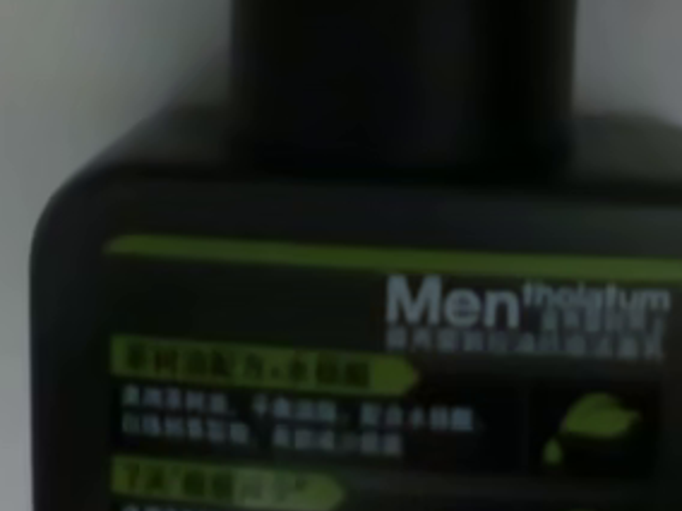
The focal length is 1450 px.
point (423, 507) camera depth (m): 0.13
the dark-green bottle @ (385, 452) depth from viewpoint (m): 0.13
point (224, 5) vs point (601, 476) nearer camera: point (601, 476)
